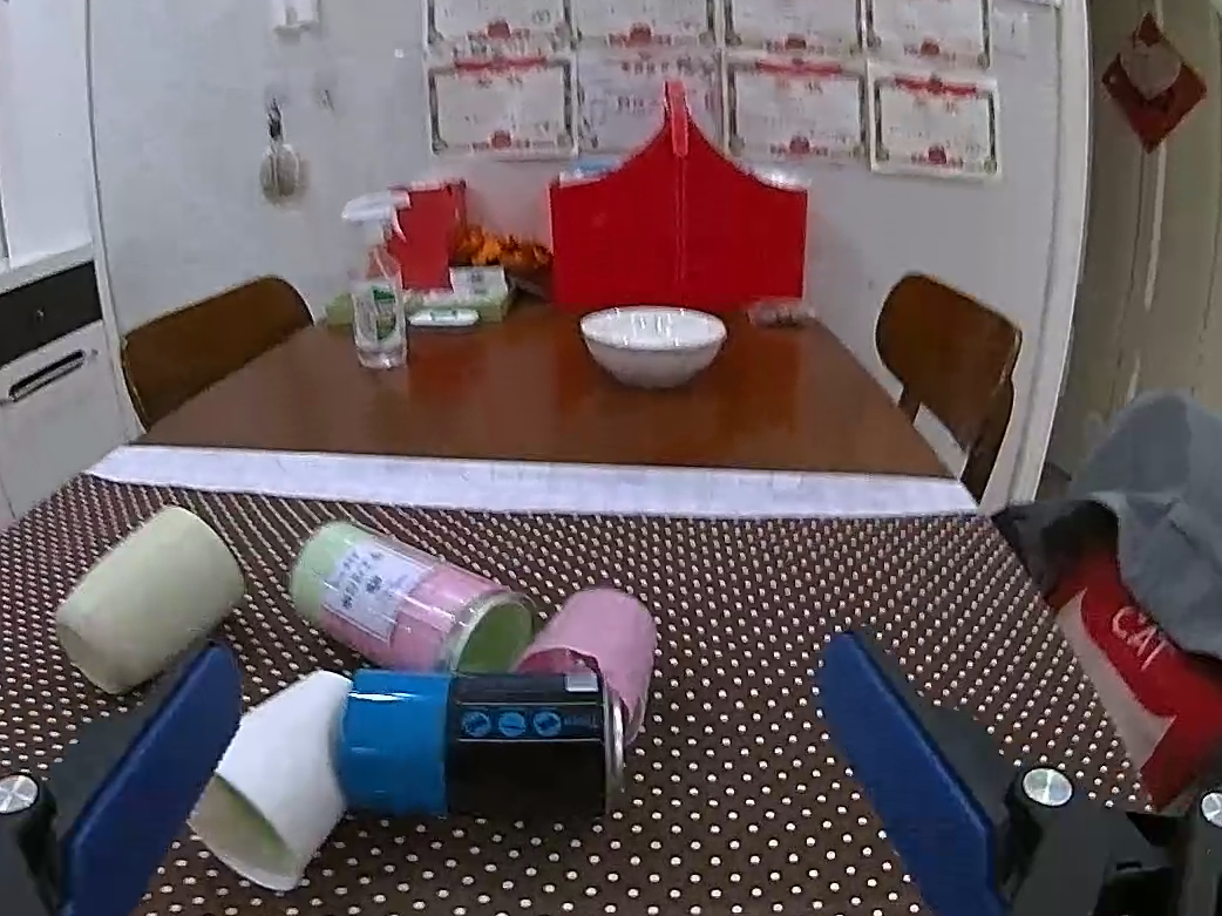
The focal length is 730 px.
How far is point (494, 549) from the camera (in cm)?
51.3
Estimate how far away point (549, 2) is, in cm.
116.0
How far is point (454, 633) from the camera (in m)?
0.337
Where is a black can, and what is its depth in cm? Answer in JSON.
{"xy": [491, 745], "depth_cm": 26.9}
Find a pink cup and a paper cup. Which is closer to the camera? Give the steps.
Pink cup: at (597, 651), depth ≈ 32.0 cm
Paper cup: at (275, 798), depth ≈ 24.2 cm
Compare the depths: 24.2 < 32.0
Answer: paper cup
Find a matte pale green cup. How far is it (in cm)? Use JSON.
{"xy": [151, 598], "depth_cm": 36.4}
